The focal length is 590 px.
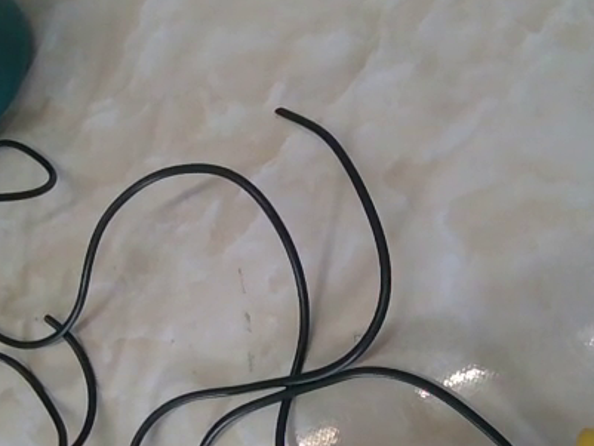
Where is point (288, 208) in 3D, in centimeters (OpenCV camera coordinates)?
(-0.3, -0.5, 21.2)

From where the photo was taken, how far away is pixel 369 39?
8.41 inches

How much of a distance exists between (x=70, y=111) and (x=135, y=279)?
0.086m

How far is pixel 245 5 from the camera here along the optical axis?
23.5 cm

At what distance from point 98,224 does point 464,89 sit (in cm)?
15.1

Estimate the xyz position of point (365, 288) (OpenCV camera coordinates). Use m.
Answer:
(0.023, 0.022, 0.196)

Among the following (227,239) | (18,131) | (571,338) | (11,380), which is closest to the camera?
(571,338)

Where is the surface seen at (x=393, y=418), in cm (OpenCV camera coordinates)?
(3.1, 6.2, 18.5)

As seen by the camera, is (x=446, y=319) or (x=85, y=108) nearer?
(x=446, y=319)

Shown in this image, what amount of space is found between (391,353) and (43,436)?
0.478 feet

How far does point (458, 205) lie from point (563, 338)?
0.168ft

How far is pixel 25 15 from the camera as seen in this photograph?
27.9cm

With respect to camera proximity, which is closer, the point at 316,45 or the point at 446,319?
the point at 446,319

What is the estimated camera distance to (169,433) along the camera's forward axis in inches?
8.28

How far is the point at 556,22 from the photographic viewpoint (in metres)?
0.192

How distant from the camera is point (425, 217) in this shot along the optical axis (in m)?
0.194

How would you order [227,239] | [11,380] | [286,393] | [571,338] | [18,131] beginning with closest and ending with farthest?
[571,338] → [286,393] → [227,239] → [11,380] → [18,131]

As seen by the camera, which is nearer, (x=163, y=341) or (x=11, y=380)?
(x=163, y=341)

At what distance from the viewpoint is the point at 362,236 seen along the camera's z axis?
200 millimetres

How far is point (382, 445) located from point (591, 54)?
14.0cm

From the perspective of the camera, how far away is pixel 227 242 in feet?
0.713

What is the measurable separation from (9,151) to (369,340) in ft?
0.620

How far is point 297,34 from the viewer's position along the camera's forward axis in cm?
22.5
